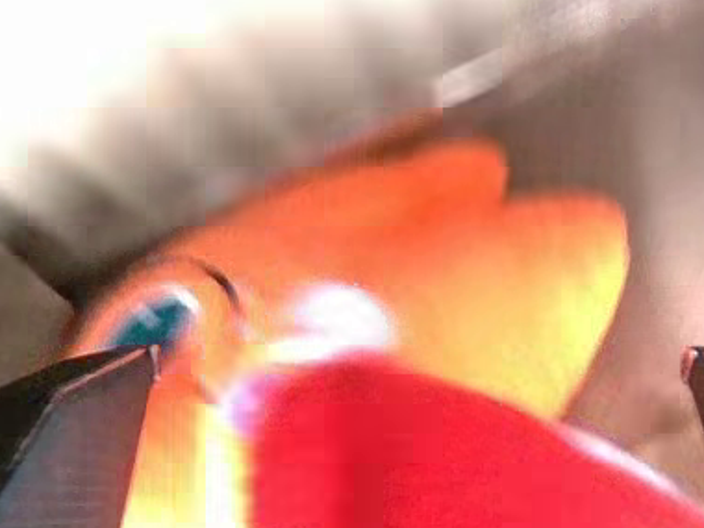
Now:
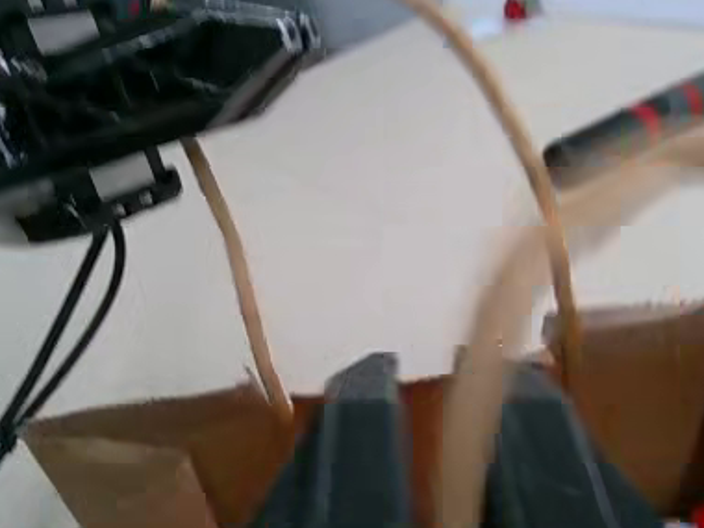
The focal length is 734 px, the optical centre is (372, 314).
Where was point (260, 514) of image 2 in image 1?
on the gripper
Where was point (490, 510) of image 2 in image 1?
on the gripper
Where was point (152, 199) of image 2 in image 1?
out of view
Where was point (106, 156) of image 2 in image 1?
out of view
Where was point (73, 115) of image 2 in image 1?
out of view
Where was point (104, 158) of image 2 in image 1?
out of view
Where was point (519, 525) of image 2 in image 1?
on the gripper
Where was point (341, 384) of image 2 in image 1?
on the gripper
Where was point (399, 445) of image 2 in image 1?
on the gripper
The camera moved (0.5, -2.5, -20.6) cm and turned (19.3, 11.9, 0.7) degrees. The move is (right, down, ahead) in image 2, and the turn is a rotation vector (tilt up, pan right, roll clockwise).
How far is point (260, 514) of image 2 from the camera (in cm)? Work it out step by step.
In image 1: it moves with the camera, so can't triangulate
Estimated depth ≈ 6.7 cm
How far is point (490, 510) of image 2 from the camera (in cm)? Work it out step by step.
In image 1: it moves with the camera, so can't triangulate
Estimated depth ≈ 6.7 cm
